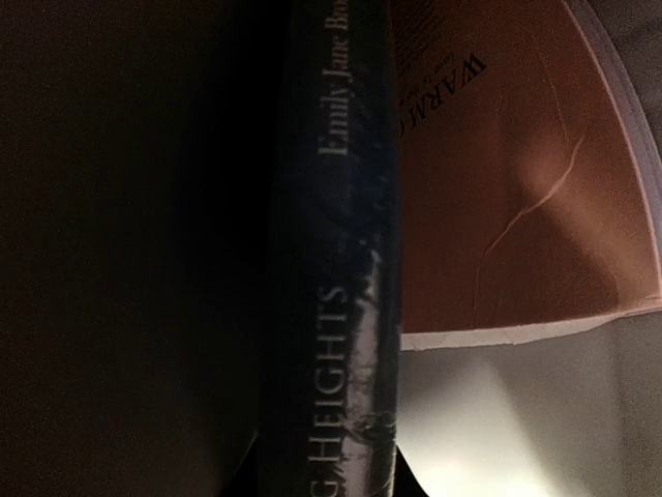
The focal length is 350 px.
How far does the camera sit from pixel (312, 266), in mm? Use a full sentence.

The depth of pixel (312, 266) is 53 millimetres.

Less than 27 millimetres between the lens and pixel (300, 357)? True or false?

False

how far away is pixel (319, 41) from the camera in this shot
Use mm. Use a full sentence.

From the look of it, pixel (319, 41) is 60 millimetres from the camera.

What's the camera depth reading for pixel (339, 291), in mm? Use a full sentence.

The scene depth at pixel (339, 291) is 53 millimetres.

Tell me the distance from the camera to pixel (286, 295). Use mm. Use a full sentence.

The range from the camera to pixel (286, 295) is 53 millimetres.

